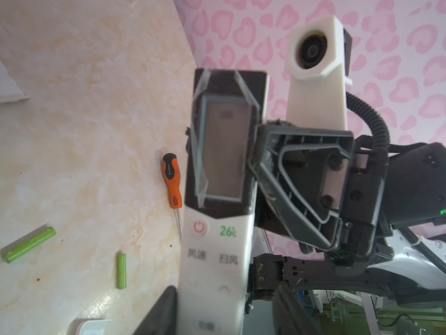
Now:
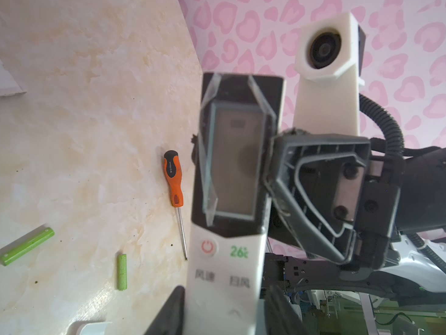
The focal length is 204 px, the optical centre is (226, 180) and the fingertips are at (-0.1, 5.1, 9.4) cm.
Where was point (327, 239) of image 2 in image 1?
[313, 225]
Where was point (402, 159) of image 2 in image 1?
[386, 152]
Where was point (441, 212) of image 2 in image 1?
[428, 204]
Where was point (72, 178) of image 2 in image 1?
[73, 180]
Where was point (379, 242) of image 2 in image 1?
[364, 229]
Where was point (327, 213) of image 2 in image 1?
[313, 201]
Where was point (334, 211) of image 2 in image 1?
[320, 200]
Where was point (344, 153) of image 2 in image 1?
[328, 144]
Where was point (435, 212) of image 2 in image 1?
[422, 204]
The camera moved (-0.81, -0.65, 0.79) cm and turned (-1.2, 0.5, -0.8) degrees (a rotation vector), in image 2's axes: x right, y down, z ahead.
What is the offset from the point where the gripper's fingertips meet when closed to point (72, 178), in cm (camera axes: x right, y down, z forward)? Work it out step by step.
Same point in image 1: (73, 180)
Lens distortion: small
Without the rotation = (73, 180) rotated by (1.2, -0.5, 0.8) degrees = (70, 174)
Parallax in y = 174 - 178 = -4 px, too small to triangulate
Estimated depth ≈ 25.4 cm
Right of the camera = (x - centre x) × depth / focal length = (72 - 226) × 25.4 / 204 = -19.2 cm
Down from the camera = (y - centre y) × depth / focal length = (178 - 180) × 25.4 / 204 = -0.2 cm
Offset = (right, down, depth) - fingertips = (-19.2, -0.2, 25.4) - (-0.1, 5.1, 9.4) = (-19.1, -5.3, 16.0) cm
Between the fingers? no
